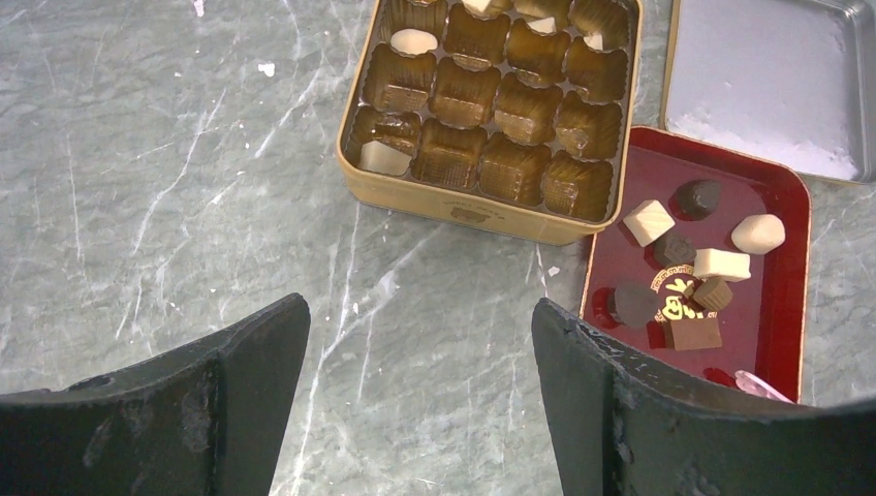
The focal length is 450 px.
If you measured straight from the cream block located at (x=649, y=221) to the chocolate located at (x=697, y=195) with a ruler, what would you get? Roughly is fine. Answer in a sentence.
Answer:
A straight line from the cream block located at (x=649, y=221) to the chocolate located at (x=697, y=195) would be 5 centimetres long.
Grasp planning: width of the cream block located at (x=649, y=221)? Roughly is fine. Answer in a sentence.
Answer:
To fit around the cream block located at (x=649, y=221), the fingers should spread 3 centimetres.
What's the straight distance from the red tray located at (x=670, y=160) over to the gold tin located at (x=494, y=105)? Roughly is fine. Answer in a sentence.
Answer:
The distance of the red tray located at (x=670, y=160) from the gold tin located at (x=494, y=105) is about 16 centimetres.
